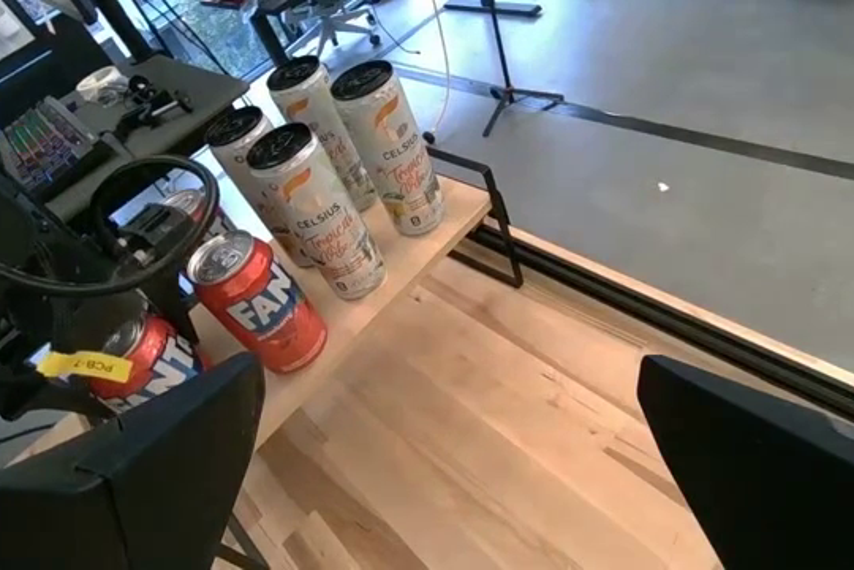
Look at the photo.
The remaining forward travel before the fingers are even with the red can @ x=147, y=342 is 0.216 metres.
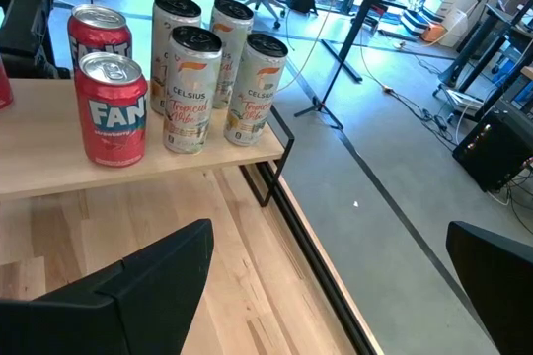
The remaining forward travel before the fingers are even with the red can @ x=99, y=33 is 0.298 metres.
